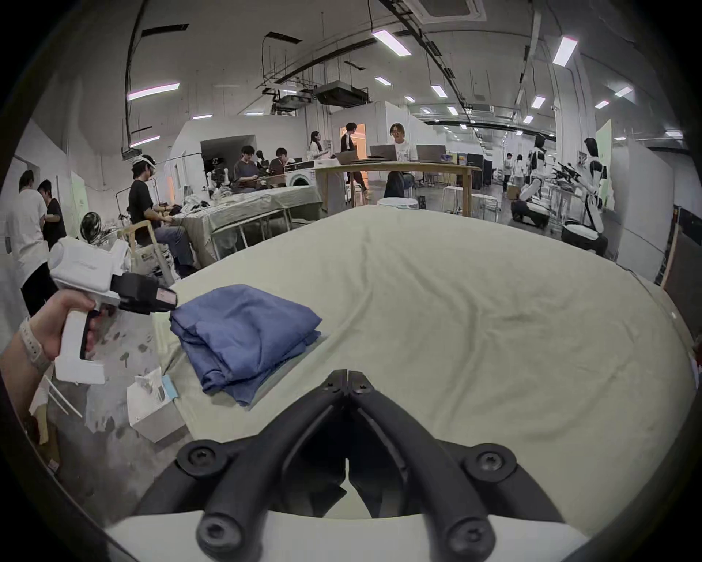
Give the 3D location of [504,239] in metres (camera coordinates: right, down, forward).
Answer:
(0.569, -0.156, 0.631)

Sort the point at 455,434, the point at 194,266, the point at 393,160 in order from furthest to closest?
the point at 393,160, the point at 194,266, the point at 455,434

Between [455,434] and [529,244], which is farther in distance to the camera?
[529,244]

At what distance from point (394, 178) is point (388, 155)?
454mm

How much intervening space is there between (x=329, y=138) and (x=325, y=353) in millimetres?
8207

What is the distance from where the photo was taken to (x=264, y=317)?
10.52 inches

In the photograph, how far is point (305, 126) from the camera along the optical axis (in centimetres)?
611.2

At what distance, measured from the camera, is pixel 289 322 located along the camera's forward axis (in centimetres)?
26.4

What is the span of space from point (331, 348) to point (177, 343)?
286mm

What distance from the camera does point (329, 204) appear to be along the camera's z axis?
8.140 feet

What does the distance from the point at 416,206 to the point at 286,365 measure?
1432 millimetres

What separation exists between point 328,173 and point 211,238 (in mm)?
1625

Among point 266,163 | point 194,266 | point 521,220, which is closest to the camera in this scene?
point 194,266

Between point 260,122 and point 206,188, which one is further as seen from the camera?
point 260,122

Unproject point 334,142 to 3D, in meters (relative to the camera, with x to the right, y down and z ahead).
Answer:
(-0.607, -5.116, 6.556)

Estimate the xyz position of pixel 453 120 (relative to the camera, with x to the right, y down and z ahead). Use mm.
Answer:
(3882, -6072, 5694)

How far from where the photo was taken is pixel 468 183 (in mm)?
1425

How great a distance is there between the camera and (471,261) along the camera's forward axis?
0.491 meters

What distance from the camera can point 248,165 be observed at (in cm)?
289.0

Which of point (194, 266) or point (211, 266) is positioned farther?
point (194, 266)

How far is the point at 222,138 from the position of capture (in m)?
4.387

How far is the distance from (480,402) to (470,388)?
24 mm

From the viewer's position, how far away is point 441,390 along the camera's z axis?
209mm
